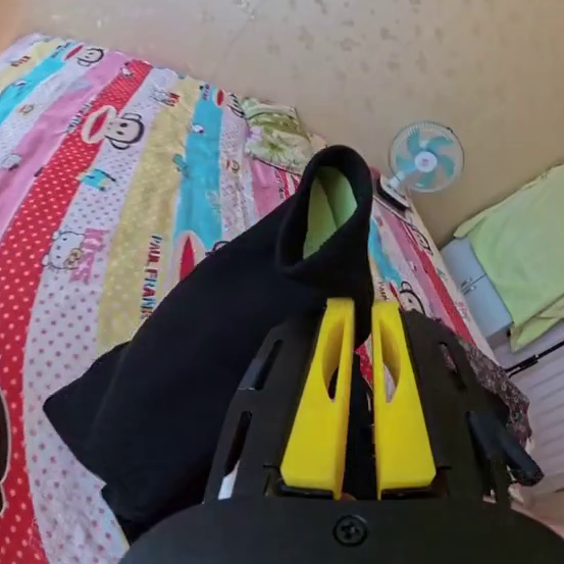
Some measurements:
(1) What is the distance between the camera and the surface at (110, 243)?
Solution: 53.2 cm
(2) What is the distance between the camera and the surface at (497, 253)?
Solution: 185.9 cm
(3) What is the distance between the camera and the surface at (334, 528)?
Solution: 4.3 cm
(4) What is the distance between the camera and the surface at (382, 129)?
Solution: 145.6 cm
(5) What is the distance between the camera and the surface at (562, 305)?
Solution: 149.6 cm
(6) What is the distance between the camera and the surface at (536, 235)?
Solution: 162.7 cm
